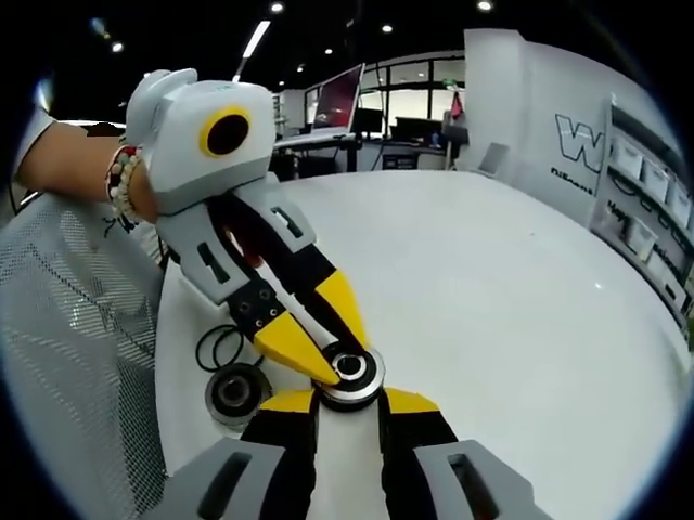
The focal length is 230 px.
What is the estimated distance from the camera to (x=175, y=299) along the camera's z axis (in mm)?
184

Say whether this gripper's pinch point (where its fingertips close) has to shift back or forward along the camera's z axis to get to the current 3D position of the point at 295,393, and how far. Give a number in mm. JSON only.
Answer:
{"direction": "back", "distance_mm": 30}

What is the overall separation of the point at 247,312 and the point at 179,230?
0.058 m

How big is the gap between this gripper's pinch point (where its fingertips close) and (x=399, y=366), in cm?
3.6

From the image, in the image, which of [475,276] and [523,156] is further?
[523,156]

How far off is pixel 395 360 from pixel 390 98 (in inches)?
164.97

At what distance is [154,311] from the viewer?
0.587ft

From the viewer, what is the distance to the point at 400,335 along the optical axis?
0.168m

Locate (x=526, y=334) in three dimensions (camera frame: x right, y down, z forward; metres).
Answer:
(0.166, 0.054, 0.164)

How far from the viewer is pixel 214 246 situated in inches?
4.11

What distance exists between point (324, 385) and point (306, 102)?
5651mm

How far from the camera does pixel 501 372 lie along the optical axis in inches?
5.37

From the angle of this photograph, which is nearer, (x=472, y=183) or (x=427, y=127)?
(x=472, y=183)

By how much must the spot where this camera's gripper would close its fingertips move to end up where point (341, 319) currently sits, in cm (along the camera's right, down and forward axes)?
(-0.9, -3.8, 0.2)

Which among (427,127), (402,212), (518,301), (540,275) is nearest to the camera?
(518,301)

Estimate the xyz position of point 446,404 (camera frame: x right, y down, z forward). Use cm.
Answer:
(6.2, 8.2, 12.1)

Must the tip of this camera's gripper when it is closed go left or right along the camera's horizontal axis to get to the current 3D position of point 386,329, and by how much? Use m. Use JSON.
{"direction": "right", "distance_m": 0.024}

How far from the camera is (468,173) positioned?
0.872 metres

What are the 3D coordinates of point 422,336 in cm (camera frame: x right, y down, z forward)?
(5.6, 4.6, 16.7)

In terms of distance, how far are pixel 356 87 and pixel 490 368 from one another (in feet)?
2.254

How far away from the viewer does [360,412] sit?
11.9cm

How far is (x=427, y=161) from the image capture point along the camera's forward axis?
77.69 inches

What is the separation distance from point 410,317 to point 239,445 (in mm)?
157

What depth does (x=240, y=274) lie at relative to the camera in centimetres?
10.8

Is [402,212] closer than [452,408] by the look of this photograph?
No

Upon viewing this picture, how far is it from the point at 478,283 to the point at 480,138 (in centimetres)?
230.5

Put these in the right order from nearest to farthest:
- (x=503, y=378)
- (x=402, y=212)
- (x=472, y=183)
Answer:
(x=503, y=378) → (x=402, y=212) → (x=472, y=183)
